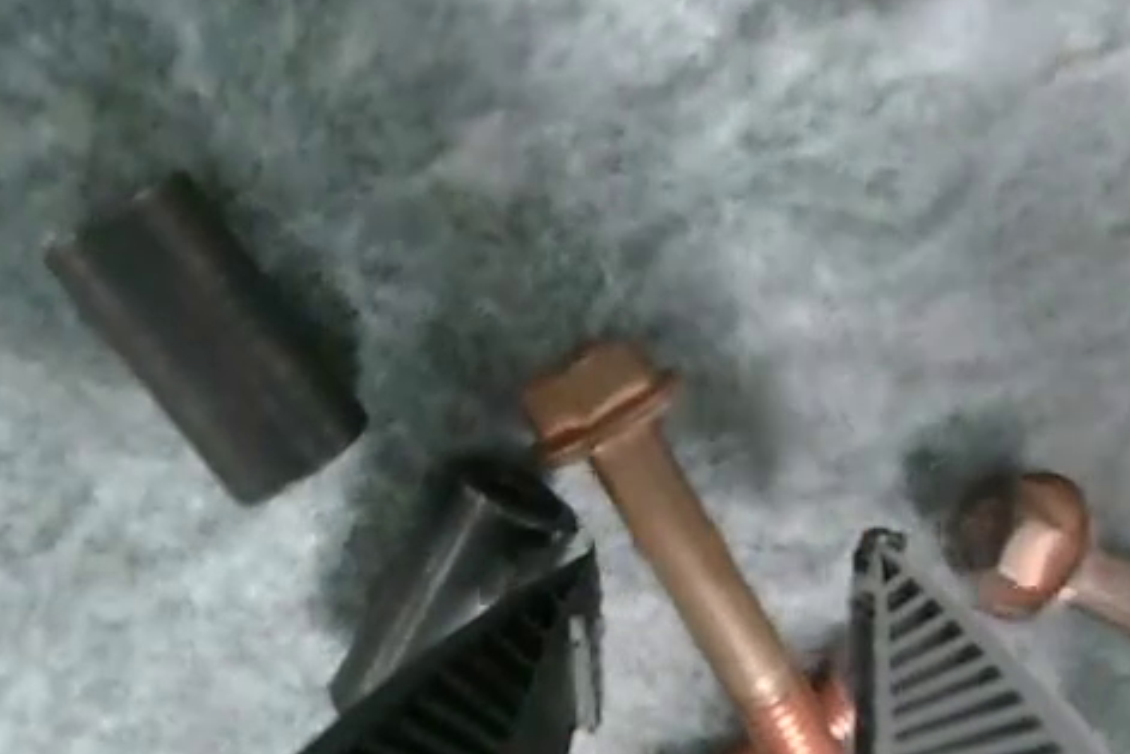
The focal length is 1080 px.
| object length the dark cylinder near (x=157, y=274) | 0.032 m |
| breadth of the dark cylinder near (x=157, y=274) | 0.017 m |
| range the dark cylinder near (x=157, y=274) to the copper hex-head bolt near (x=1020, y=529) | 0.100 m |
